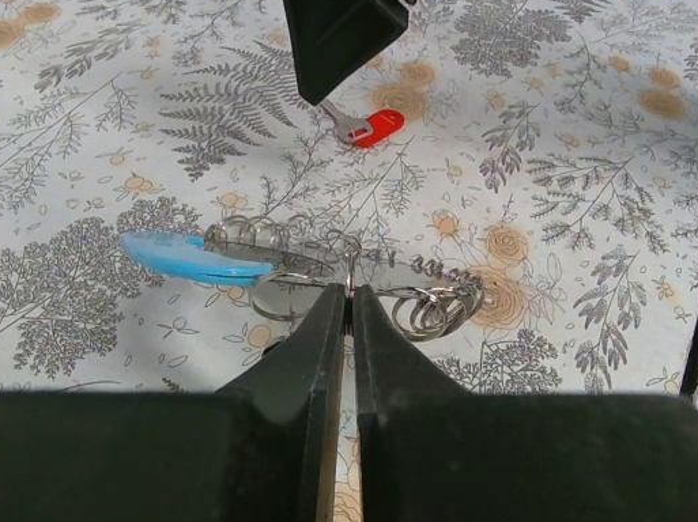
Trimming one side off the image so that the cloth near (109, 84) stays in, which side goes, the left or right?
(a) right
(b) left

a

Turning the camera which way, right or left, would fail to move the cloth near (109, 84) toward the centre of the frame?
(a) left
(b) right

b

